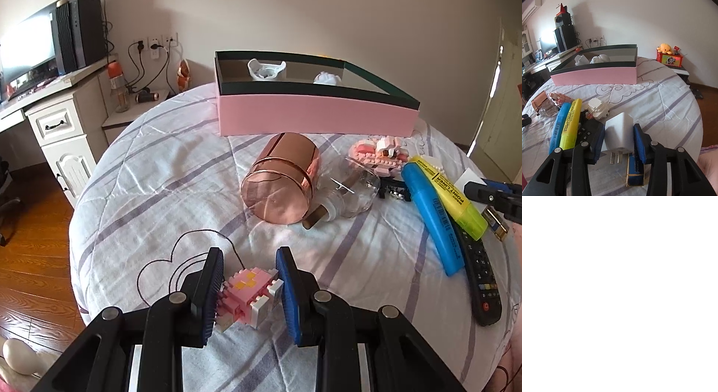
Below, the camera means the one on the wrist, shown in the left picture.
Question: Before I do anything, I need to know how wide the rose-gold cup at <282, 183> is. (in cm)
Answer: Looks like 4 centimeters.

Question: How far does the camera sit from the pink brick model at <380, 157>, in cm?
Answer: Depth: 15 centimeters.

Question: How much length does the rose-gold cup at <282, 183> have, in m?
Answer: close to 0.07 meters

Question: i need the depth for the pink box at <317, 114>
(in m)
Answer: 0.23 meters, roughly.

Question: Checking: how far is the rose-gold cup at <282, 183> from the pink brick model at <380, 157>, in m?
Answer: Somewhere around 0.09 meters.

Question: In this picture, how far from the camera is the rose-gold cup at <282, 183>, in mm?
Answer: The depth is 131 millimeters.

